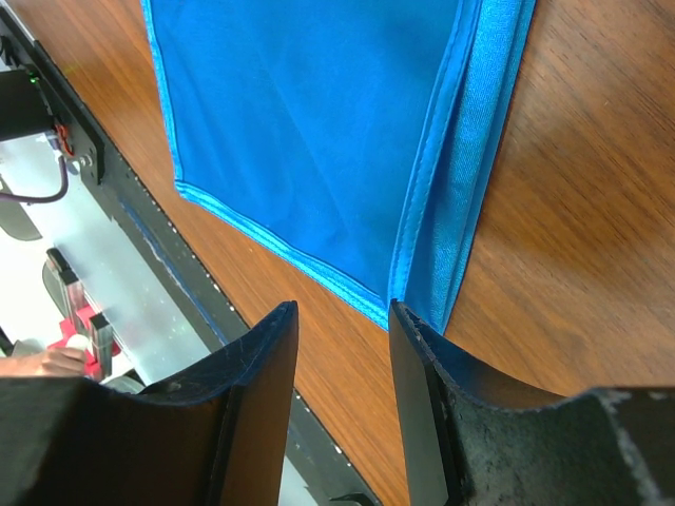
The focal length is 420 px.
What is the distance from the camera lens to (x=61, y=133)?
1.459 ft

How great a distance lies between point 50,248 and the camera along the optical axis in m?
0.854

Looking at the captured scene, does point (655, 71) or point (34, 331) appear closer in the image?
point (655, 71)

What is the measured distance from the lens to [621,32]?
0.374 feet

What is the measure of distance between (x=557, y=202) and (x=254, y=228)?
7.62 inches

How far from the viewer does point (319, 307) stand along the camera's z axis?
282 millimetres

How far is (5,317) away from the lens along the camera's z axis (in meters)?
2.005

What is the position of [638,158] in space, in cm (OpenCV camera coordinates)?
(8.9, -3.1, 12.4)

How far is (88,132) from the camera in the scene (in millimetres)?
407

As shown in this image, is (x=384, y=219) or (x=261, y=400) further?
(x=384, y=219)

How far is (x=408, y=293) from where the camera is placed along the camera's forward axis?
8.02 inches

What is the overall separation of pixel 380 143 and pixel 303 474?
390 millimetres

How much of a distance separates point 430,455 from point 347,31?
0.157m

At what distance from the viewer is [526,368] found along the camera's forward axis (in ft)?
0.617

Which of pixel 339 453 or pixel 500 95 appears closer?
pixel 500 95

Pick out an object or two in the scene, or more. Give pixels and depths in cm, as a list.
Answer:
- napkin (306,127): 20.7 cm

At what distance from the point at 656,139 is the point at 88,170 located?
1.665 feet

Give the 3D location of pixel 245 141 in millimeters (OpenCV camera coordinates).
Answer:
(-61, -71, 250)
